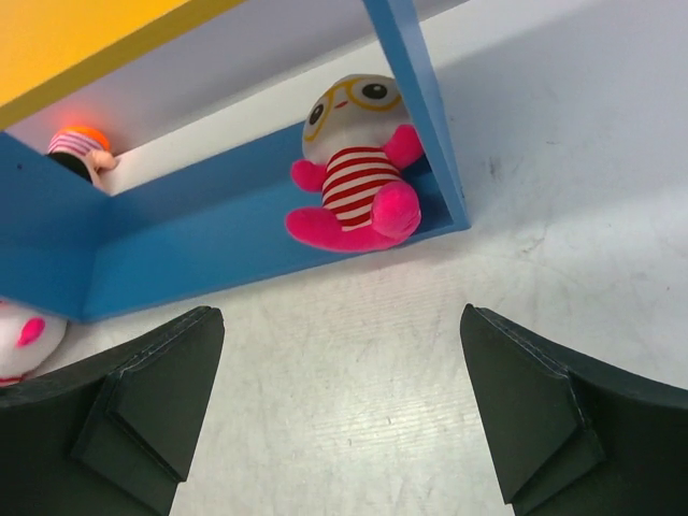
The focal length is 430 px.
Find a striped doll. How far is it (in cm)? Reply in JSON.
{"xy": [80, 149], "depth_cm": 65.2}
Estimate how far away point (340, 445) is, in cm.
35.2
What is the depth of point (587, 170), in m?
0.360
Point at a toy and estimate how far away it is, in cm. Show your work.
Position in the image: (361, 140)
Opposite edges: (350, 252), (365, 74)
Size in the image = √((365 - 350)² + (252 - 74)²) = 179 px
Real size ≈ 16.8 cm
Distance = focal length × real size / size in the image = 430 × 16.8 / 179 = 40.4 cm
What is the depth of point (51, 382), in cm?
7.9
